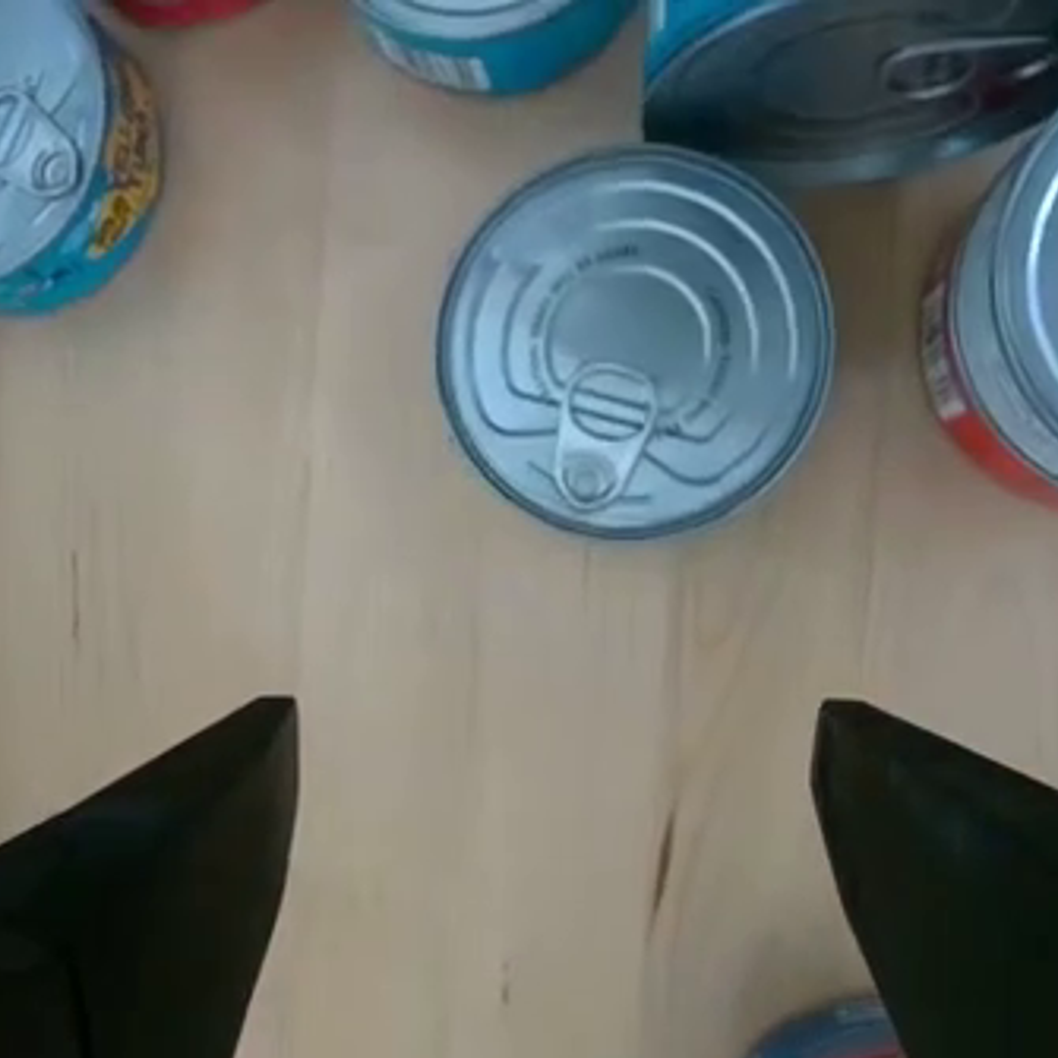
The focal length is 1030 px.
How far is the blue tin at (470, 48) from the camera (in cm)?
25.0
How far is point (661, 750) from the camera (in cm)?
25.4
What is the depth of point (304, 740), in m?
0.272
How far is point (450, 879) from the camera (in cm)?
26.5
